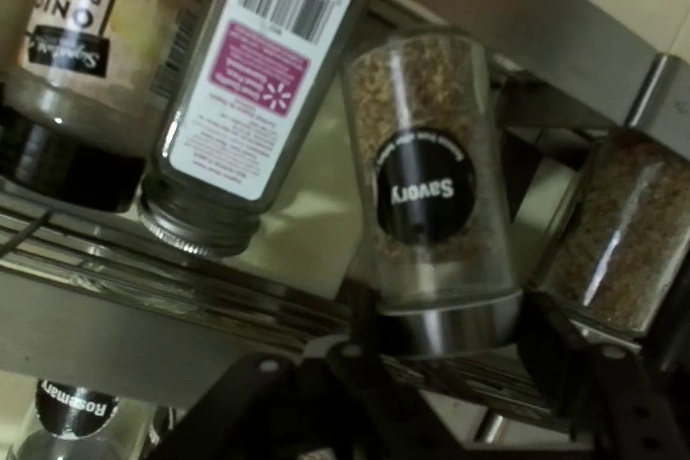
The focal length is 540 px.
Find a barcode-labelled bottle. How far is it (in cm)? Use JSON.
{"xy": [248, 111], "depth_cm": 16.3}
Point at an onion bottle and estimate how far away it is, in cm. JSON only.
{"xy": [87, 95], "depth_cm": 15.5}
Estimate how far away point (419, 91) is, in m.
0.14
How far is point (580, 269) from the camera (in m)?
0.20
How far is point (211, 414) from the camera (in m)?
0.10
